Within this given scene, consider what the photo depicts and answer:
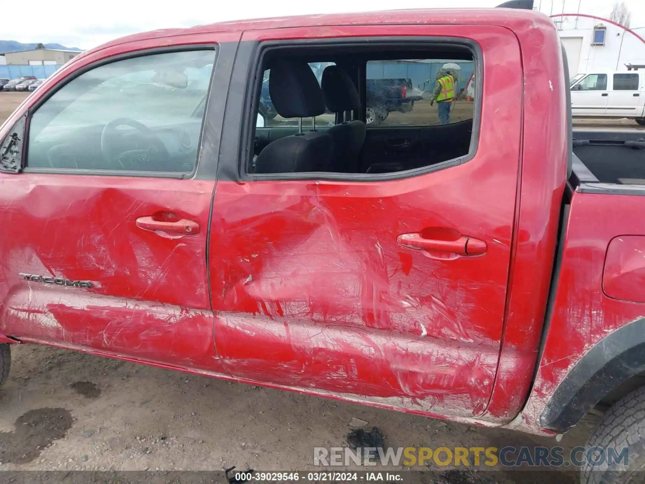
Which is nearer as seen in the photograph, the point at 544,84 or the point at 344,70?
the point at 544,84

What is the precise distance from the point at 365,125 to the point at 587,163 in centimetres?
145

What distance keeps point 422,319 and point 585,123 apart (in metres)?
15.5

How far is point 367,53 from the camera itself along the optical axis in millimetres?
2896

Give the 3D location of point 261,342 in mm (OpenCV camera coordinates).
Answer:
(-239, 397, 1849)

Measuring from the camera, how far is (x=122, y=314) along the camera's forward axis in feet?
6.66

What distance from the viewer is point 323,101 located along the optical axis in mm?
2521

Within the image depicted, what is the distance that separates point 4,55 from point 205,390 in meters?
85.3

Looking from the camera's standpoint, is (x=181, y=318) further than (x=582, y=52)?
No

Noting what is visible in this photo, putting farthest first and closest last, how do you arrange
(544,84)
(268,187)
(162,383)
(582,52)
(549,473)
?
(582,52) → (162,383) → (549,473) → (268,187) → (544,84)

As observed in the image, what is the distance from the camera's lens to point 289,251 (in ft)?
5.62

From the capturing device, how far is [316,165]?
87.7 inches

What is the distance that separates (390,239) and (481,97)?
54 centimetres

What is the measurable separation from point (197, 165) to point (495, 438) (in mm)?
1941

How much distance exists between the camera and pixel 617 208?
1336 mm

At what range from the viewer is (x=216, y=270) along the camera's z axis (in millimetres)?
1821

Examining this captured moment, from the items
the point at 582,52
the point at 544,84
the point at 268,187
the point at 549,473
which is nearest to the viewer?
the point at 544,84

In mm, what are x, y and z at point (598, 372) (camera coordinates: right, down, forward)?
(847, 402, 1439)

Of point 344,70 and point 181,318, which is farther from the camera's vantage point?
point 344,70

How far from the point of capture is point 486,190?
146cm

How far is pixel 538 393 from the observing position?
1.57 metres

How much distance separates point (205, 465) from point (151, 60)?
71.4 inches

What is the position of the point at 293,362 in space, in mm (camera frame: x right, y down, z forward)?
(-113, 471, 1824)
